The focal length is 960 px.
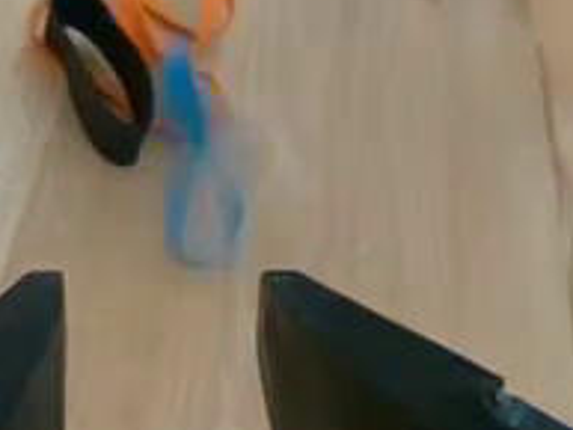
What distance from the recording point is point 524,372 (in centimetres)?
32.9

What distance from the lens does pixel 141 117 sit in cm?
29.5

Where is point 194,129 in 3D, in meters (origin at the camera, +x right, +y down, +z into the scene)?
(-0.030, -0.028, 0.310)

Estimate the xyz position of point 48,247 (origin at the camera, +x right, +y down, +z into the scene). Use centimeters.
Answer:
(-6.7, 0.9, 26.5)

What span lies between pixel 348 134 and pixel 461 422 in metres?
0.282

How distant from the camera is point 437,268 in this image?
33.6cm

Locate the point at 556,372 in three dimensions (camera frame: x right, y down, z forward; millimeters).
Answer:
(83, 50, 336)

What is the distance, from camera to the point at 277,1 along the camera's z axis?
37.9 centimetres

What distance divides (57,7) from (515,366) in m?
0.184

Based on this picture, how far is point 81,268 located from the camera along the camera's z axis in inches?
10.49

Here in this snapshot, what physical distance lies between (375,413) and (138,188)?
0.219 metres

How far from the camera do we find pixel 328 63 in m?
0.372

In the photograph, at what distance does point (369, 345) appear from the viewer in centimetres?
8.9

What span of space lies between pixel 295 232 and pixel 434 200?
64 mm

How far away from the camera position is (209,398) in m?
0.264

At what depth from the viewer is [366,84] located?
1.233 ft
